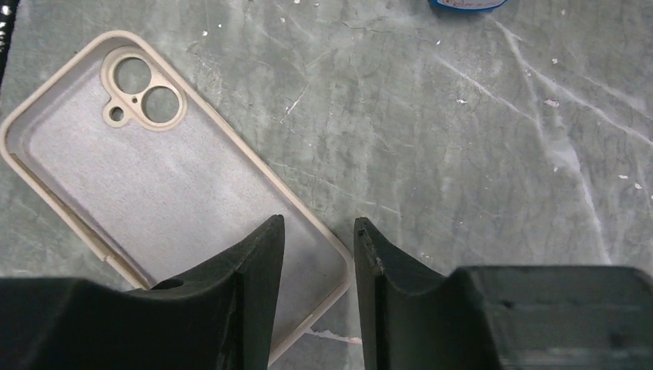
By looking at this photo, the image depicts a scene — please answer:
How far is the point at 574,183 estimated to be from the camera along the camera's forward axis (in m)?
0.16

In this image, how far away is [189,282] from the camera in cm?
7.7

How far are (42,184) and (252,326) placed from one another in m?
0.13

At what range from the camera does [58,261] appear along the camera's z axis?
0.500ft

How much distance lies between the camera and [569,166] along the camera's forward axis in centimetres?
16.2

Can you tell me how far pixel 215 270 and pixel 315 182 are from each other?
3.05 inches

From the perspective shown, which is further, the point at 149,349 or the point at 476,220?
the point at 476,220

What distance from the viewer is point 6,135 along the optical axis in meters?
0.15

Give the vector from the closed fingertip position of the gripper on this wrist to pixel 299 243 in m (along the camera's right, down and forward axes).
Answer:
(-0.010, 0.010, 0.008)

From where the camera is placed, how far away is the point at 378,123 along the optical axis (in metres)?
0.16

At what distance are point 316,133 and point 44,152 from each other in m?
0.12

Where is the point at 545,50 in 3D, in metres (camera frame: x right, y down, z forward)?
(0.102, -0.064, 0.159)

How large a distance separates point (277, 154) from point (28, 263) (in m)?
0.12

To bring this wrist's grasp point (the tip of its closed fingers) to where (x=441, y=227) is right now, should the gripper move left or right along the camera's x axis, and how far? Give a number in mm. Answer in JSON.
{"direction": "right", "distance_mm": 58}

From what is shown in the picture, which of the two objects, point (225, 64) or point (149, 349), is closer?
point (149, 349)

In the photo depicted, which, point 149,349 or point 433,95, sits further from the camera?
point 433,95

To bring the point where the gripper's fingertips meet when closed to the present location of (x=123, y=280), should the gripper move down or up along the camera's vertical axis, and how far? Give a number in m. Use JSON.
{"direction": "down", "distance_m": 0.026}

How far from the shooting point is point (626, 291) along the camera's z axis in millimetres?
33

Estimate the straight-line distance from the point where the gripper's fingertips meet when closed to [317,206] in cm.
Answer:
1.1

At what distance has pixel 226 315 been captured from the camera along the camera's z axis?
2.72 inches

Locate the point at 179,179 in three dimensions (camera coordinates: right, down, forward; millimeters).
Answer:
(-71, -2, 153)

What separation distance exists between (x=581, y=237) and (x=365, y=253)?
0.13 m

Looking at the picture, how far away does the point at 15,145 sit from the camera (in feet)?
0.49

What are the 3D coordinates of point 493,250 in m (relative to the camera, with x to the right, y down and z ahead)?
(0.079, 0.033, 0.163)
